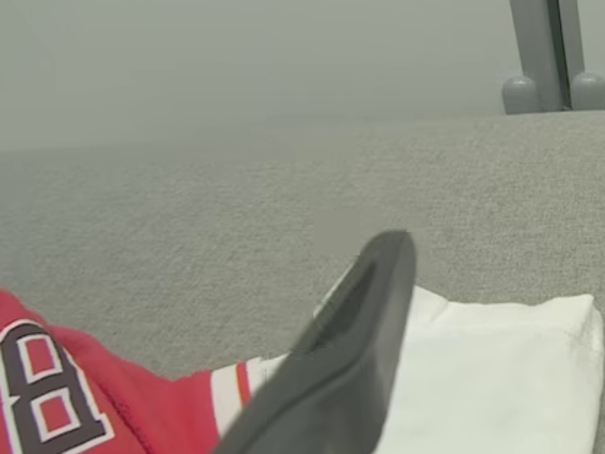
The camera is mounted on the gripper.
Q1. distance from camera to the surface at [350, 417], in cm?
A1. The surface at [350, 417] sits about 8.2 centimeters away.

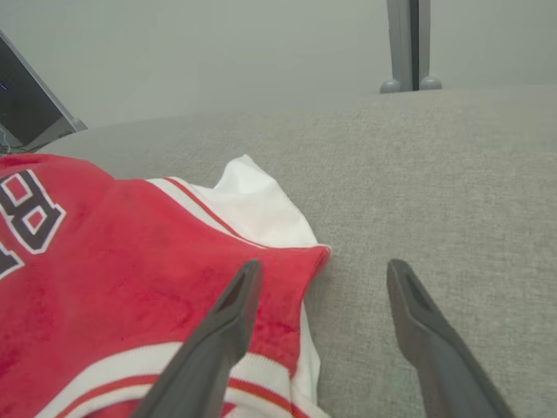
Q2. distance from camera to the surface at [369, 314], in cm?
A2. The surface at [369, 314] sits about 13.3 centimeters away.

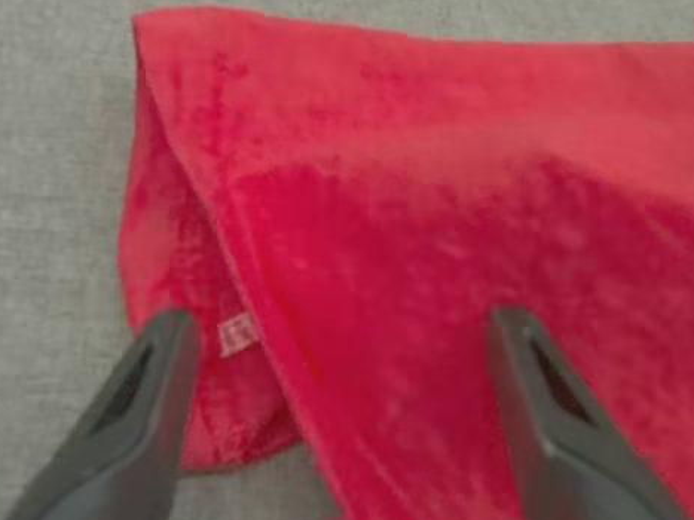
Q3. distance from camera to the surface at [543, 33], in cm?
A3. The surface at [543, 33] sits about 19.3 centimeters away.

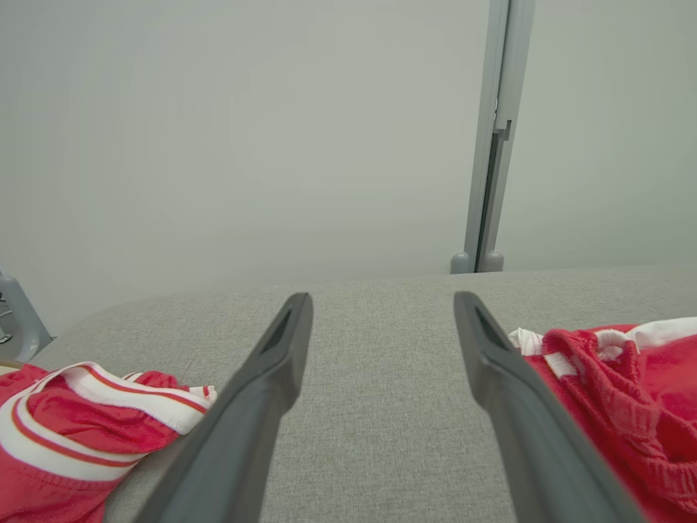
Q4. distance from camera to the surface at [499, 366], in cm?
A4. The surface at [499, 366] sits about 7.4 centimeters away.

